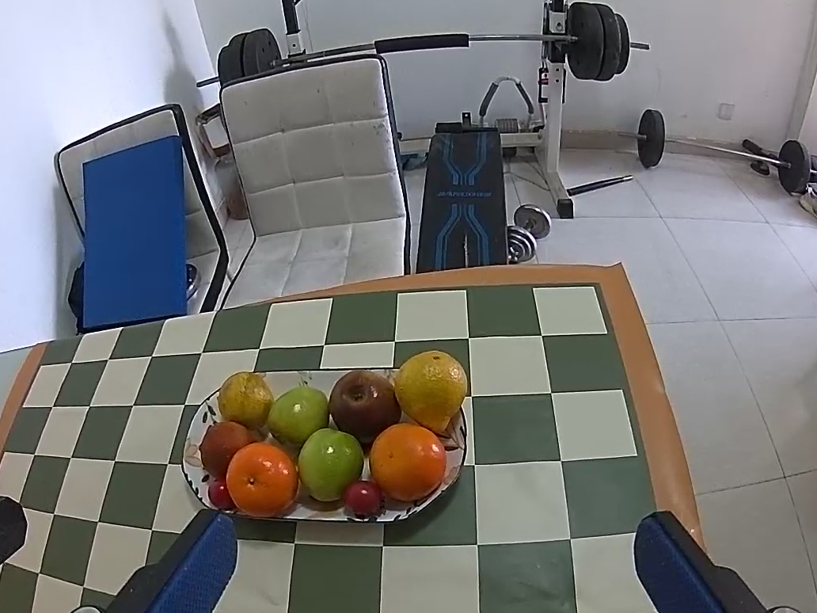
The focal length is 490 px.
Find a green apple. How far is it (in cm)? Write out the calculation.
Location: (328, 461)
Endpoints: (306, 487), (353, 436)
Span in pixels = √((353 − 306)² + (487 − 436)²) = 69 px
Actual span ≈ 5.9 cm
Distance = focal length × actual span ÷ span in pixels = 490 × 5.9 ÷ 69 = 41.9 cm
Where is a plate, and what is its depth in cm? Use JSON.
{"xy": [307, 508], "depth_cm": 41.2}
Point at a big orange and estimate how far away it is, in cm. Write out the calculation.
Location: (408, 458)
Endpoints: (380, 488), (435, 434)
Span in pixels = √((435 − 380)² + (488 − 434)²) = 77 px
Actual span ≈ 6.3 cm
Distance = focal length × actual span ÷ span in pixels = 490 × 6.3 ÷ 77 = 40.1 cm
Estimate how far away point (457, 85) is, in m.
1.92
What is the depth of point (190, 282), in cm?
109.9
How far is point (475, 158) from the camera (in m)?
1.78
